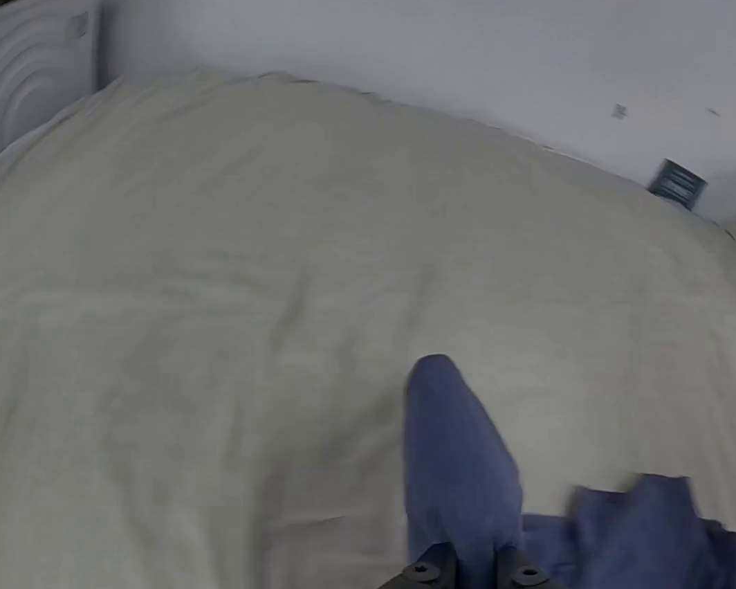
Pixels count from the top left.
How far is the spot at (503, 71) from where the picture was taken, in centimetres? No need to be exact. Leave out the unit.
94
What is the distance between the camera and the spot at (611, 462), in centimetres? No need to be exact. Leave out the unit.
28
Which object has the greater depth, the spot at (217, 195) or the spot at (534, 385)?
spot at (217, 195)
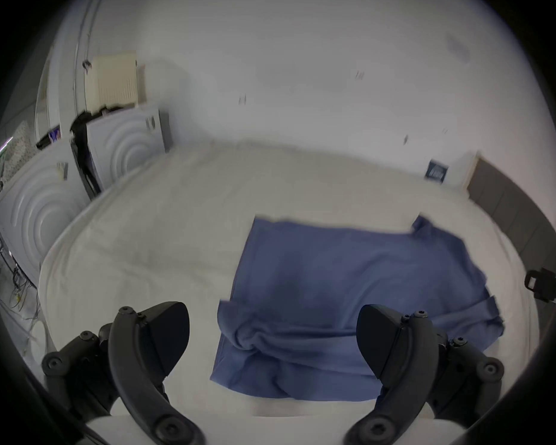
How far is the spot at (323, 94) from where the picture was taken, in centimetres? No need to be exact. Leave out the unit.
73
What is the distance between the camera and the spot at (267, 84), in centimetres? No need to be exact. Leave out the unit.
75
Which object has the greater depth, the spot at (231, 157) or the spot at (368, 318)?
spot at (231, 157)
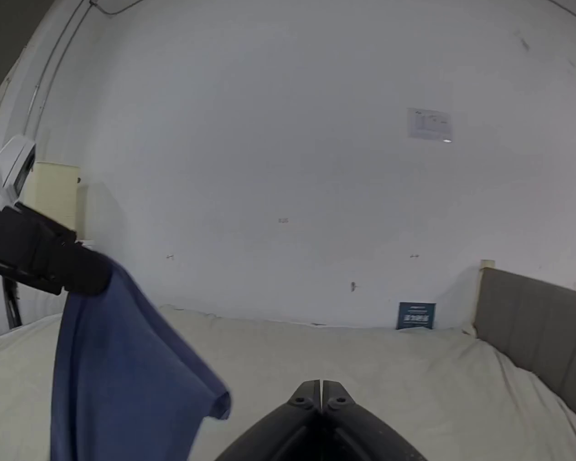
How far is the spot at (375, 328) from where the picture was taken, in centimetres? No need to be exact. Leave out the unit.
102
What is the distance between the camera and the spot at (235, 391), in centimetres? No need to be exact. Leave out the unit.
55
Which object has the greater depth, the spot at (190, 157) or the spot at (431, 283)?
spot at (190, 157)
